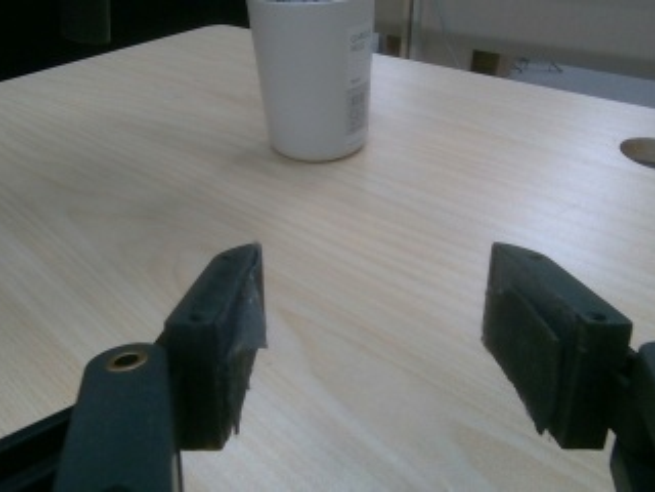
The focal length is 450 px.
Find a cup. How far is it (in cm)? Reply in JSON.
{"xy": [312, 33], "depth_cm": 23.9}
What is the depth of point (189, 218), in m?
0.252
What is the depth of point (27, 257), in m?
0.230
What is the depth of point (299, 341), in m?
0.182
